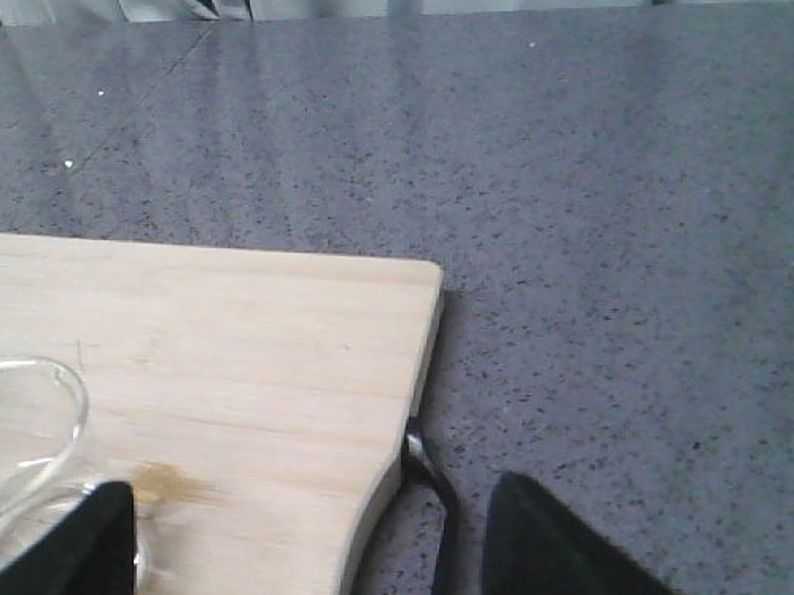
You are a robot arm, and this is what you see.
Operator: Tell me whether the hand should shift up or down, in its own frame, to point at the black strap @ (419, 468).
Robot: down
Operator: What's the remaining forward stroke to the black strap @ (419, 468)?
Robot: 10.9 cm
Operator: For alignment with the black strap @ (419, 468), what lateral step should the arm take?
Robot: right by 3.1 cm
